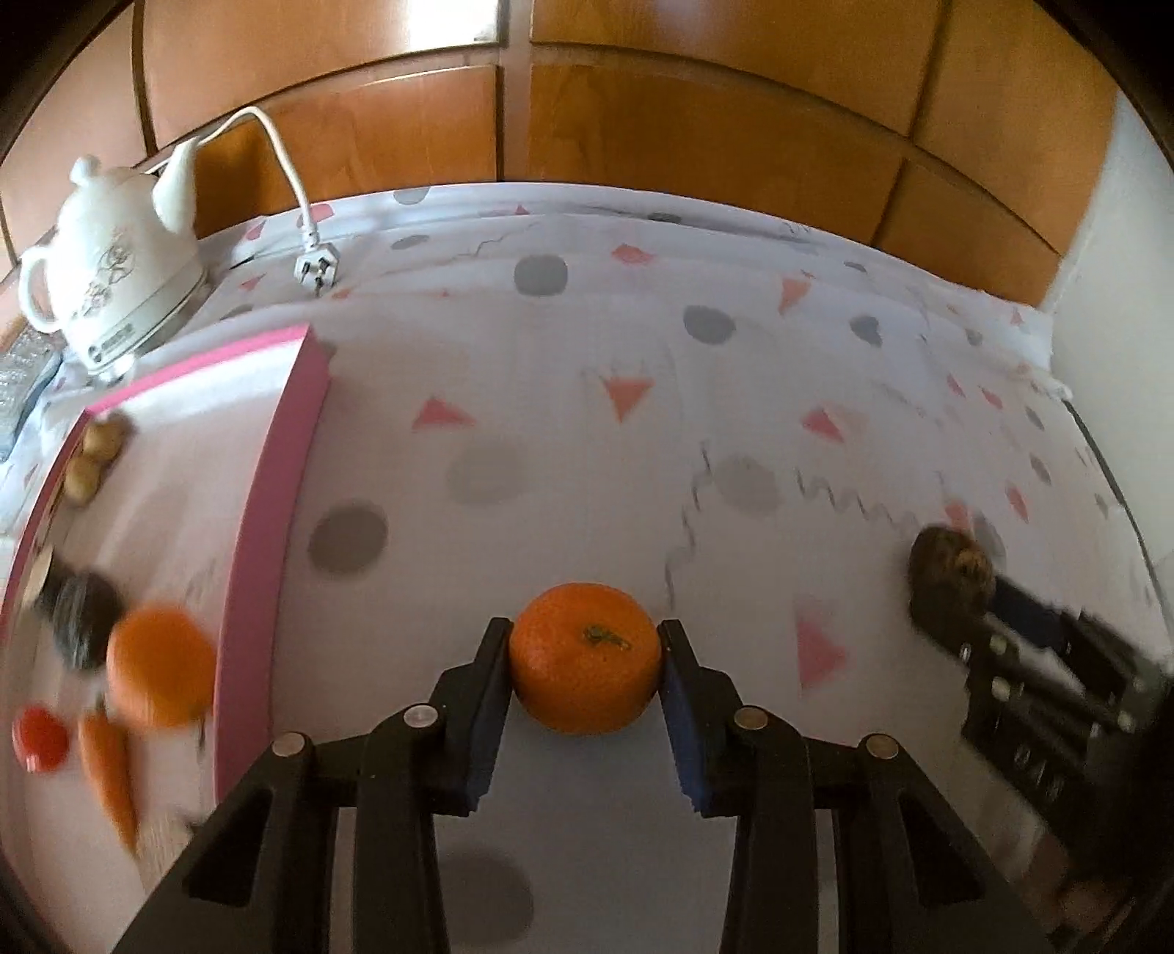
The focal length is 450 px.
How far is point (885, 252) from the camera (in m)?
0.35
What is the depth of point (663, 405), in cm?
19.6
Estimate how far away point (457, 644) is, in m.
0.12
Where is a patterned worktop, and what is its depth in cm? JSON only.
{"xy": [558, 412], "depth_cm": 18.6}
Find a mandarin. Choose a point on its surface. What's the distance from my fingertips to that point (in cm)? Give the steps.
Where the fingertips would meet: at (582, 627), depth ≈ 13.1 cm
Mandarin: at (584, 659), depth ≈ 9.4 cm
Ahead = object depth - fingertip depth = 9.4 - 13.1 = -3.7 cm
Right of the fingertips ≈ 0.1 cm
Down from the fingertips ≈ -0.2 cm
Distance = √(ahead² + right² + down²) = √((-3.7)² + 0.1² + (-0.2)²) = 3.7 cm
